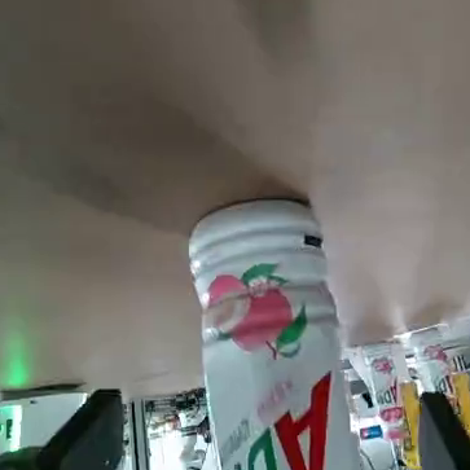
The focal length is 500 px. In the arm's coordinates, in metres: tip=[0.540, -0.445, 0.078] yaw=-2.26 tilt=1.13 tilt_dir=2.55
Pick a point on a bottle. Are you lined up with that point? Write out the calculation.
Bottle: pixel (273, 395)
Spot straight below the gripper: (231, 157)
Offset right in the image: about -0.002 m
Offset up in the image: about -0.043 m
Image right, in the arm's axes = (cos(yaw), sin(yaw)) = (cos(-2.26), sin(-2.26)) = (-0.636, -0.772)
Image up, in the arm's axes = (-sin(yaw), cos(yaw)) = (0.772, -0.636)
Move = offset right * image right + offset up * image up = -0.002 * (-0.636, -0.772) + (-0.043) * (0.772, -0.636) = (-0.032, 0.029) m
Target = tip + move = (0.540, -0.445) + (-0.032, 0.029) = (0.508, -0.416) m
Distance to move = sqrt((-0.032)^2 + 0.029^2) = 0.043 m
Lined up (within 0.02 m)? 0.043 >= 0.02, so no
